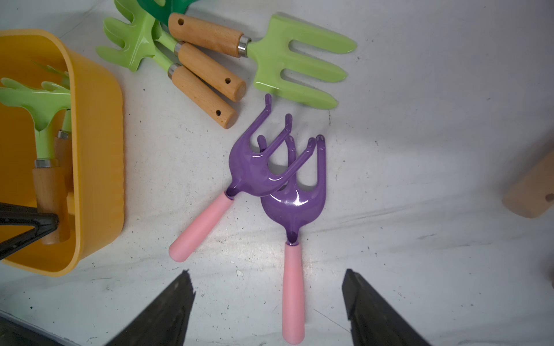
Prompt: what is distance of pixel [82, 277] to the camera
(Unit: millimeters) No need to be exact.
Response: 294 mm

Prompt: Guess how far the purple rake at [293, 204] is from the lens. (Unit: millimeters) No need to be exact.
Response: 207 mm

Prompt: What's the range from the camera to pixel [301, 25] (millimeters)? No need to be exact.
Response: 194 mm

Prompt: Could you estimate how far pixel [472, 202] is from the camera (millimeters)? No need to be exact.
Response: 183 mm

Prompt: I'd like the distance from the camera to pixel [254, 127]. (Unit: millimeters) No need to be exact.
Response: 217 mm

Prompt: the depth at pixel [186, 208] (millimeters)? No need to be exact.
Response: 247 mm

